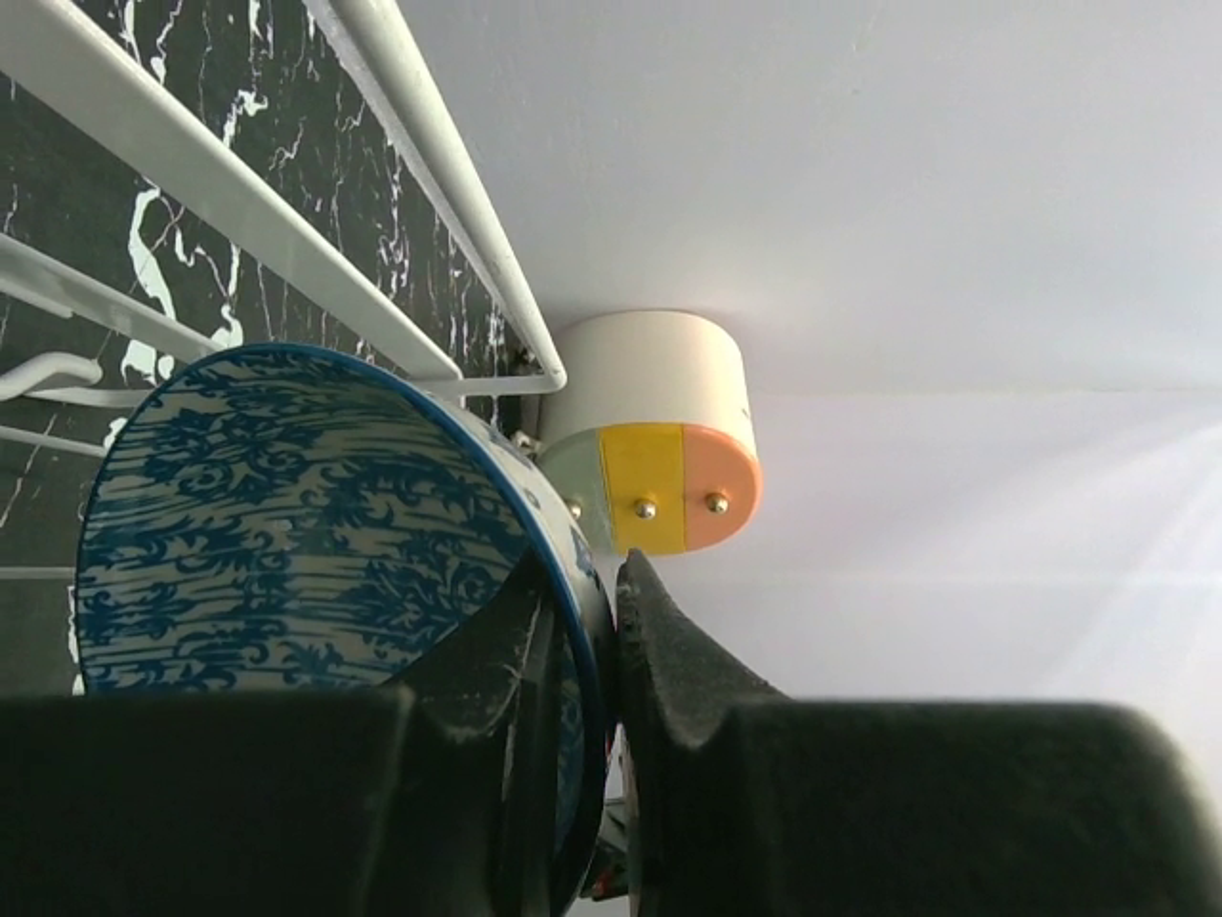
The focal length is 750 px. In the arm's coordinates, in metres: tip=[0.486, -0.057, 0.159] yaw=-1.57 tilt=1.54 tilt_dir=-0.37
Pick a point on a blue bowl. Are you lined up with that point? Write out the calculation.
Blue bowl: pixel (298, 516)
Where the gripper would land if it went straight down: (110, 563)
Offset right in the image: about 0.009 m
Offset up in the image: about 0.013 m
Image right, in the arm's axes = (cos(yaw), sin(yaw)) = (cos(-1.57), sin(-1.57)) = (0.001, -1.000)
Image up, in the arm's axes = (-sin(yaw), cos(yaw)) = (1.000, 0.001)
Move = offset right * image right + offset up * image up = 0.009 * (0.001, -1.000) + 0.013 * (1.000, 0.001) = (0.013, -0.009) m
Goal = tip + move = (0.486, -0.057) + (0.013, -0.009) = (0.499, -0.066) m
Distance to move = sqrt(0.013^2 + (-0.009)^2) = 0.016 m
Lined up (within 0.02 m)? 0.016 < 0.02, so yes
